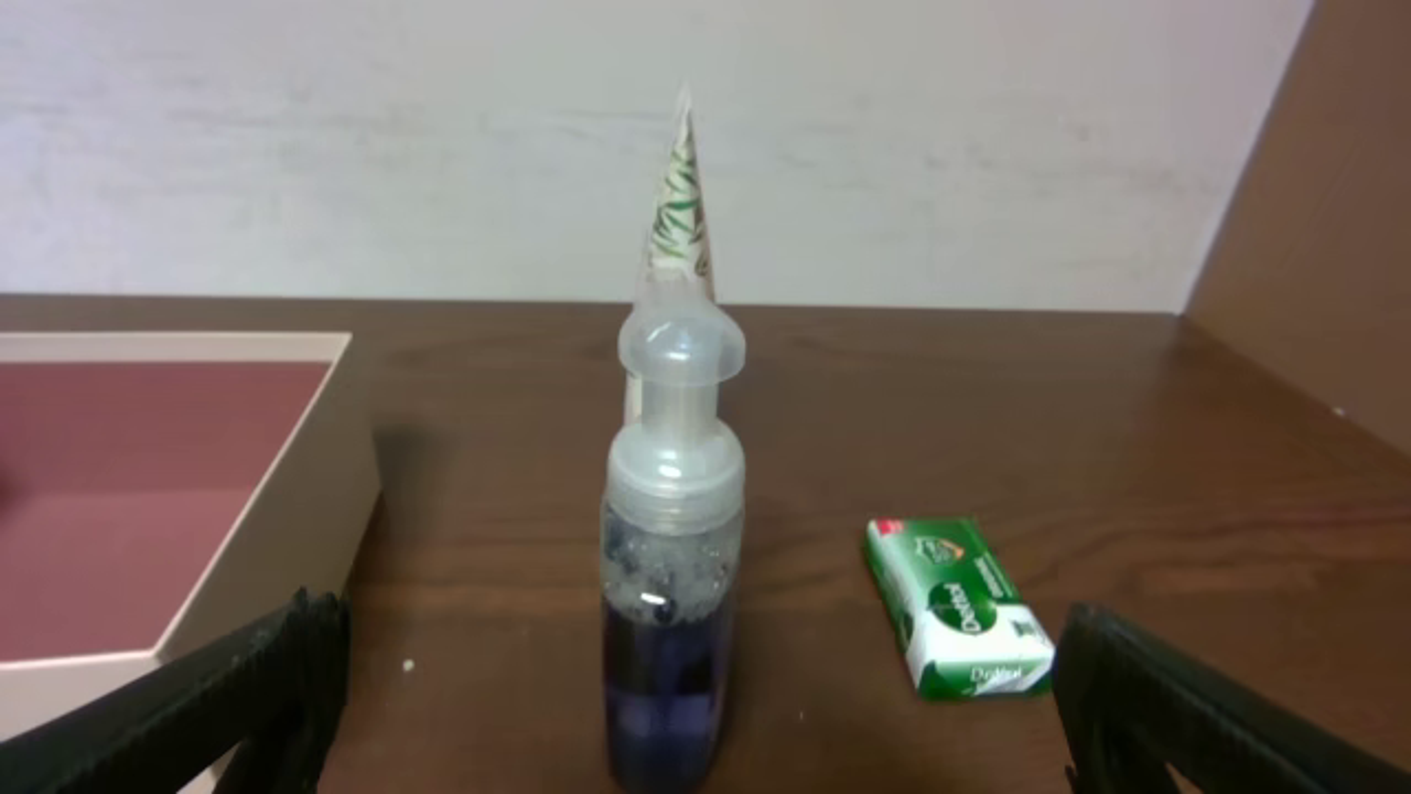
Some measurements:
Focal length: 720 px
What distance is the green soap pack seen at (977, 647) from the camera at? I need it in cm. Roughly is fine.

28 centimeters

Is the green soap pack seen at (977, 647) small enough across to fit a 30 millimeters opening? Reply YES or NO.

NO

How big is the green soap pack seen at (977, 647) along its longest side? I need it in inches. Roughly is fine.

3 inches

